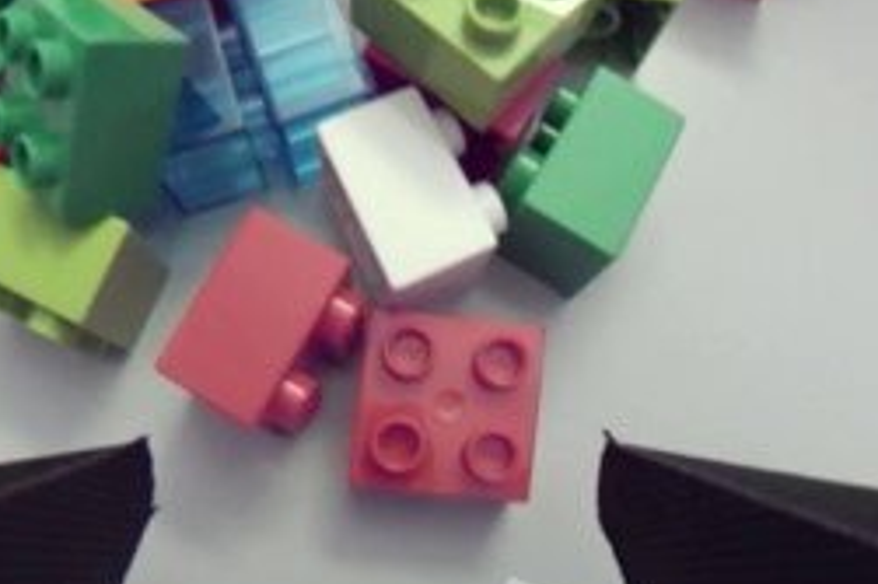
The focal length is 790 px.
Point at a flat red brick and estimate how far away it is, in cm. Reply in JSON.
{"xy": [452, 400], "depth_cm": 13.3}
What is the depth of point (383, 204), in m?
0.130
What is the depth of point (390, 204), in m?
0.130
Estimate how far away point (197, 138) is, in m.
0.136
